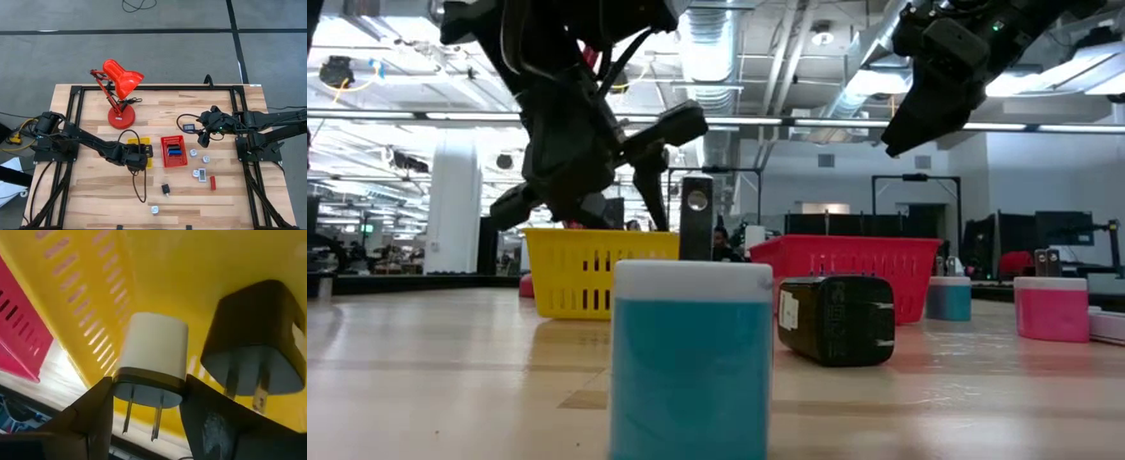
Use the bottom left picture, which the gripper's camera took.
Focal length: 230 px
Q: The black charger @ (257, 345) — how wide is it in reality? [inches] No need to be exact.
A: About 2 inches
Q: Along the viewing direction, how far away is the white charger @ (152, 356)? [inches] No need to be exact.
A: About 4 inches
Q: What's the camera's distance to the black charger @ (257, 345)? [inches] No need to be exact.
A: About 3 inches
